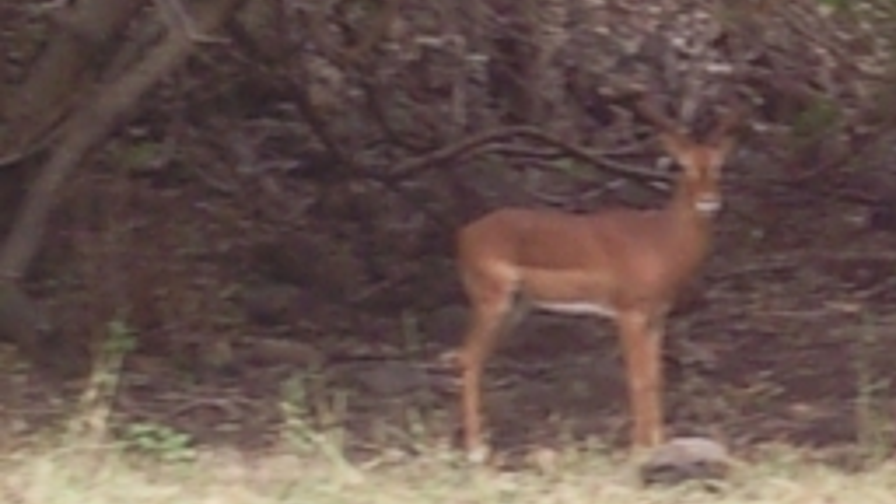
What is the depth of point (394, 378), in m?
17.632
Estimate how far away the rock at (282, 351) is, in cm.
1835.8
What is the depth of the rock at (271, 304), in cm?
1952.6
